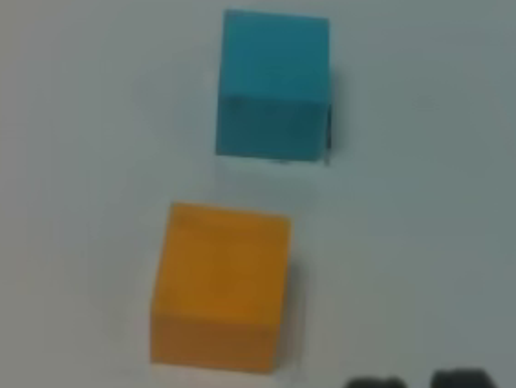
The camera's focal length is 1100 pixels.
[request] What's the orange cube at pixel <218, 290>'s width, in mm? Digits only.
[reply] 40
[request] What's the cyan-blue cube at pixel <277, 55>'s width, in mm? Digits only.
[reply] 40
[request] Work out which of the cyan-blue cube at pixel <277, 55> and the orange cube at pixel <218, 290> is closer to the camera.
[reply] orange cube
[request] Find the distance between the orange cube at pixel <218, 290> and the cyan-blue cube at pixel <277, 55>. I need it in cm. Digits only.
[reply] 9.7
